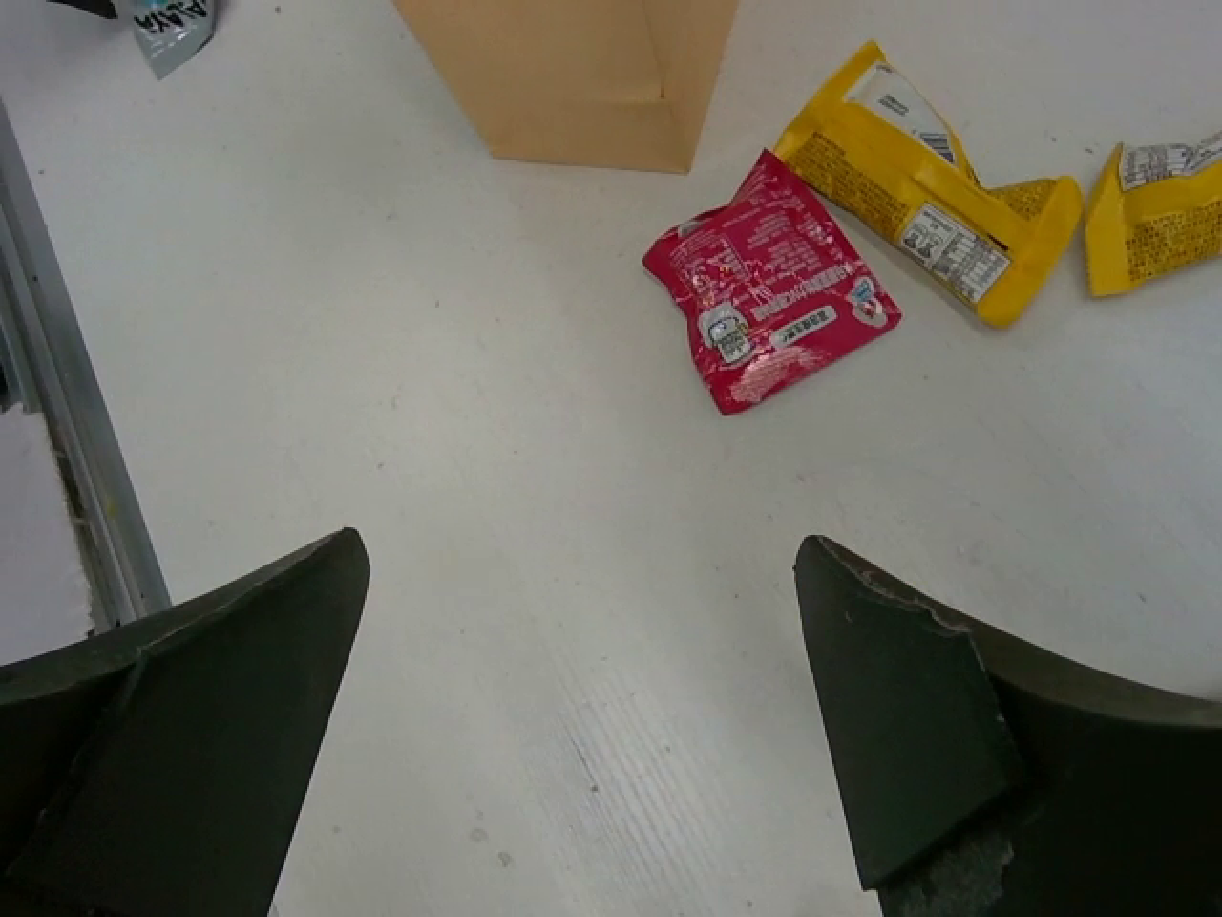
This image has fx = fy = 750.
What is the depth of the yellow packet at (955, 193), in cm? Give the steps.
True size ≈ 13.0 cm
Opposite edges: (821, 88), (1051, 268)
Size in the image = √((1051 - 821)² + (268 - 88)²) = 292 px
Distance from the camera = focal length · true size / size in the image = 750 · 13.0 / 292 = 33.4 cm
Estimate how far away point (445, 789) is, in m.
0.323
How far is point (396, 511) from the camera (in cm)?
36.5
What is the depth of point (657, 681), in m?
0.312
